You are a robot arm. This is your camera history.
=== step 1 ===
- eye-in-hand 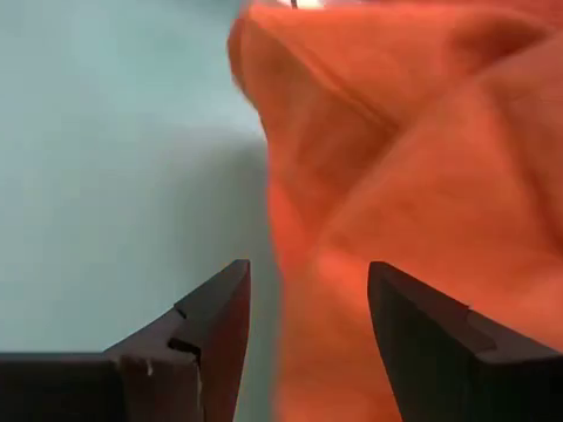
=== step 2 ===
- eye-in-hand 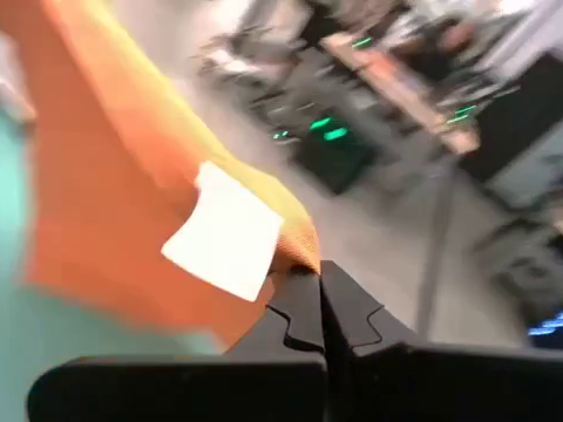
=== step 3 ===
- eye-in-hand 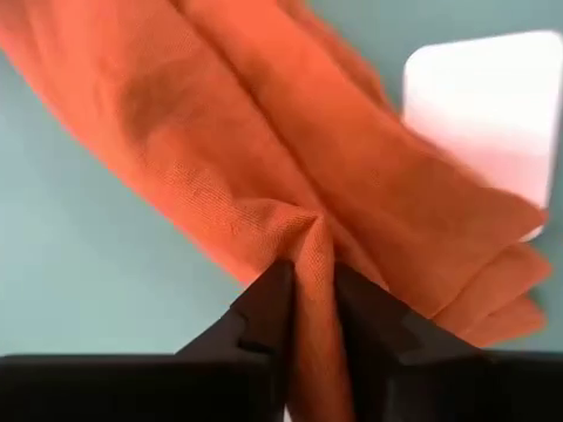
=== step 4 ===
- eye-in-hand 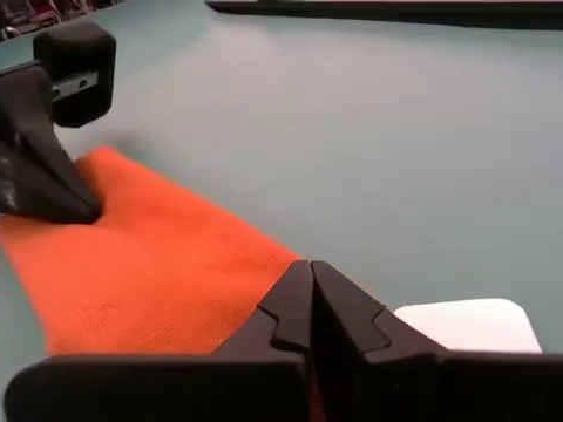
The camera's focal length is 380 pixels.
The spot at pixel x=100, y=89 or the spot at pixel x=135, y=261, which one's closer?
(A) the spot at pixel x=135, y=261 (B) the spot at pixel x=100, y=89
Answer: A
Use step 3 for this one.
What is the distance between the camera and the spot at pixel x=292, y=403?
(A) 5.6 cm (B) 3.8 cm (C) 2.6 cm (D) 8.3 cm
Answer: D
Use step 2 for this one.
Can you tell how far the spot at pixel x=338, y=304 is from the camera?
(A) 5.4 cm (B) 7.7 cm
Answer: B
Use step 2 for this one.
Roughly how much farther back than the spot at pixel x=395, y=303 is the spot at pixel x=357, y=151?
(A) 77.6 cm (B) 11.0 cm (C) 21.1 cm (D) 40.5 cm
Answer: D
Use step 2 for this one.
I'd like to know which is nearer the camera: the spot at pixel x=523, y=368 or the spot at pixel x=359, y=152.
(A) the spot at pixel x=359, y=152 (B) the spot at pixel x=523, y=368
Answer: B
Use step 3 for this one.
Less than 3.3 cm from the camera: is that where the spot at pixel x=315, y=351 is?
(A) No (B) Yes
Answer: A
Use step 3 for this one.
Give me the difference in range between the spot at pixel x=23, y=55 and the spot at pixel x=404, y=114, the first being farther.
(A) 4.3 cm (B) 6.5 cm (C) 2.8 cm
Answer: A
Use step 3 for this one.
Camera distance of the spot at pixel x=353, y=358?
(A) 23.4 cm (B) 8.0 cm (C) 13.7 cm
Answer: B
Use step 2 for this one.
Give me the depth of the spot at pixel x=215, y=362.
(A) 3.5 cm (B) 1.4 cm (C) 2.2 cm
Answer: A
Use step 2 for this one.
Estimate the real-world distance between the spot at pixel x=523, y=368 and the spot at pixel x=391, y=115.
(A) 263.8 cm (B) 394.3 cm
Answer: A
